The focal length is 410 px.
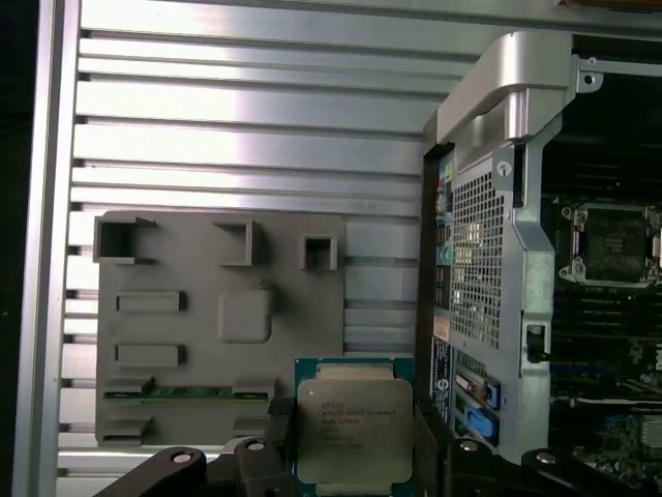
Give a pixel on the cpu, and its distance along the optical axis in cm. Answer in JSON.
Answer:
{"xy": [354, 427], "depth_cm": 14.9}

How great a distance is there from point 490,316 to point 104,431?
1.044ft

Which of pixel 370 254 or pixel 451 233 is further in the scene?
pixel 370 254

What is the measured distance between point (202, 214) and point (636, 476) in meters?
0.462

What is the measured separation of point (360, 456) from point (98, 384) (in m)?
0.305

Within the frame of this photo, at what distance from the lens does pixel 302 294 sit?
14.69 inches

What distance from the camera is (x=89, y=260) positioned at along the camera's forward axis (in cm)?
37.0

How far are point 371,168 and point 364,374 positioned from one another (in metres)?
0.264

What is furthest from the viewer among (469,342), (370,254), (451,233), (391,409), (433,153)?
(370,254)

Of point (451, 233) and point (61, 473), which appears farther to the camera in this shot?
point (61, 473)

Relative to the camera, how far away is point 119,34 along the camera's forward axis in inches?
14.81

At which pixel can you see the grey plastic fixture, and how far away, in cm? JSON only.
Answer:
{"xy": [222, 312], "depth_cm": 23.1}

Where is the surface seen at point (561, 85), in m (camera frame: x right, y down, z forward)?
(0.125, -0.090, 0.219)

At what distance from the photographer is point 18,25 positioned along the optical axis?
46.01 inches

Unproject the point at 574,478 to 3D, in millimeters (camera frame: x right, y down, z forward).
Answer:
(60, 55, 99)

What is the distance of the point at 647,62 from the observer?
22.3 centimetres

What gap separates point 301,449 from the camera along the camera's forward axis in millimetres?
149

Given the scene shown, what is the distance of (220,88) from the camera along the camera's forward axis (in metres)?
0.380

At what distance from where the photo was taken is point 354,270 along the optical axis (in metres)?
0.382
